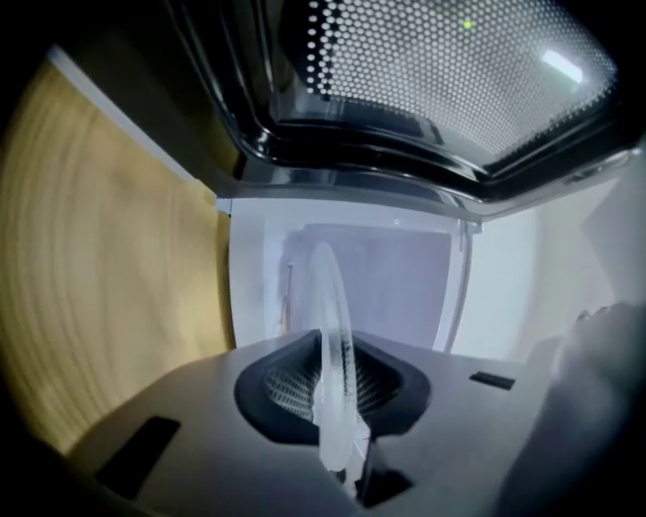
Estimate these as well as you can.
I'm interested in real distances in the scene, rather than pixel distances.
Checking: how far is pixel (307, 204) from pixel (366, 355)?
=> 11.4 centimetres or so.
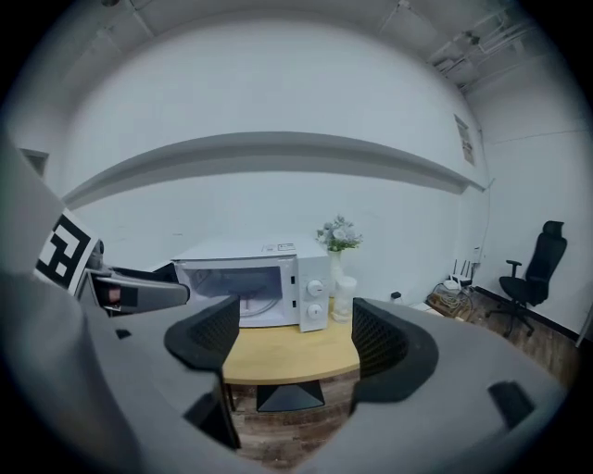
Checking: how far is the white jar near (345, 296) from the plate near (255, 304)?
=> 30.3 centimetres or so.
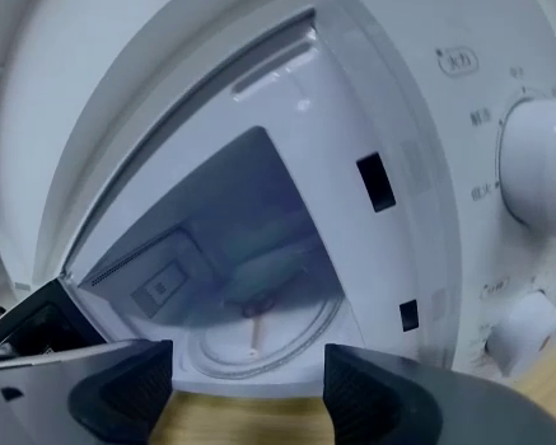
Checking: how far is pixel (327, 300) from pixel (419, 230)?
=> 16.8 centimetres or so.
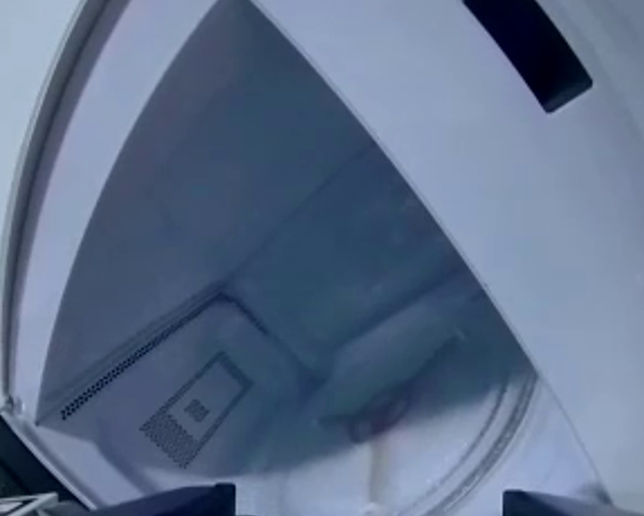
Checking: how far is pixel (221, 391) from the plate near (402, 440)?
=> 23.2 centimetres or so.
